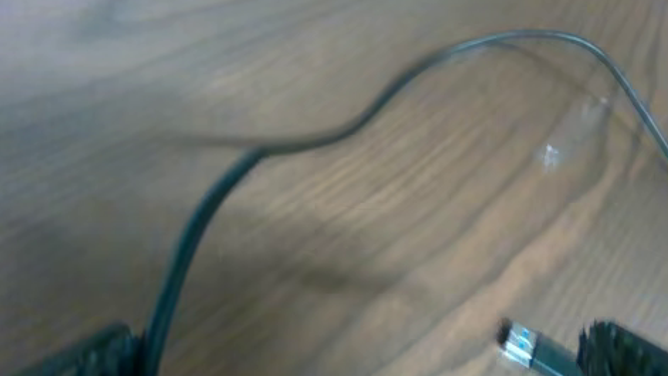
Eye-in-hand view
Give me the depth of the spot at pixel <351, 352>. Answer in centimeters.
The depth is 18.8 centimeters.
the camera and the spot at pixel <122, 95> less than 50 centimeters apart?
Yes.
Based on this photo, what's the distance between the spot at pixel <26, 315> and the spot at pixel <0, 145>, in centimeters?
~7.7 centimeters
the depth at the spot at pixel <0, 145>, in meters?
Maybe 0.203 meters.
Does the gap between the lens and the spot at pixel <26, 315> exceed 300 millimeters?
No.
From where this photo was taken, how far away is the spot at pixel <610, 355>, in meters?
Its depth is about 0.082 meters.
